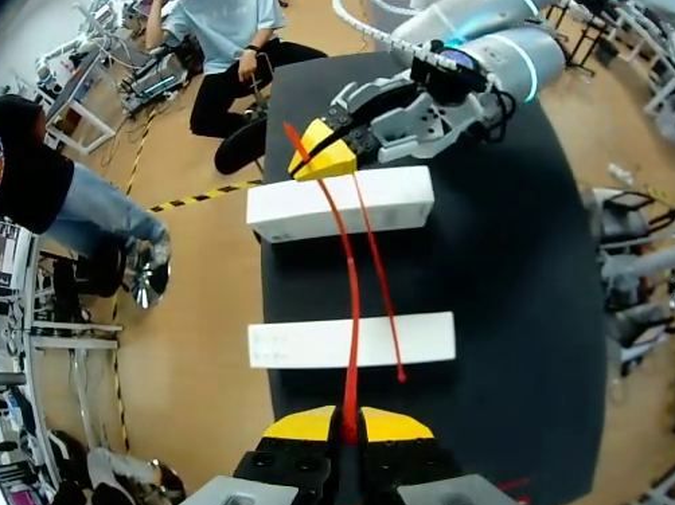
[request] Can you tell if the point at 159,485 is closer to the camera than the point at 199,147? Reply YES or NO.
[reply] YES
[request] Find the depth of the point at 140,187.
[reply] 1.7 m
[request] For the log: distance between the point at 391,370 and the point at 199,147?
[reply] 1.8 m
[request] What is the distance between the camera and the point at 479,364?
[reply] 0.4 m
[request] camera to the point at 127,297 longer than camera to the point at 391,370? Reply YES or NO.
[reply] YES
